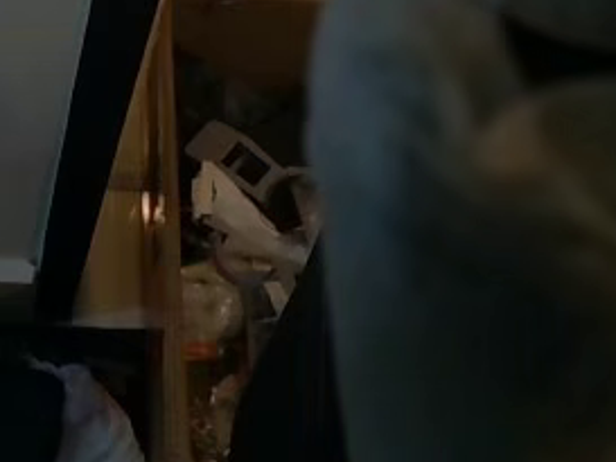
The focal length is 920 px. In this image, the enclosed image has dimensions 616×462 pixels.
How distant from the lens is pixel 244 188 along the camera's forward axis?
2.594ft

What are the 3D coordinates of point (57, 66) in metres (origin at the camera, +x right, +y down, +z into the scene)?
(-0.137, -0.091, 0.506)

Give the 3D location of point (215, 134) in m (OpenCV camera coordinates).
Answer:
(-0.080, -0.086, 0.809)

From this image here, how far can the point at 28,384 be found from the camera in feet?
2.331

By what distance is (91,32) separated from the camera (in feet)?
1.501

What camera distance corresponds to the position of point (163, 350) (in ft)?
2.070

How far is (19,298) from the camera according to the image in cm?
74.1

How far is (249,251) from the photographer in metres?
0.777

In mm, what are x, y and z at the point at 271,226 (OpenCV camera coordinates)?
(-30, -5, 789)

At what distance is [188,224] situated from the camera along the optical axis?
77.8 centimetres

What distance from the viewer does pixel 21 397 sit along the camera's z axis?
70.3cm

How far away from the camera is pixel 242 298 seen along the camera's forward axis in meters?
0.749
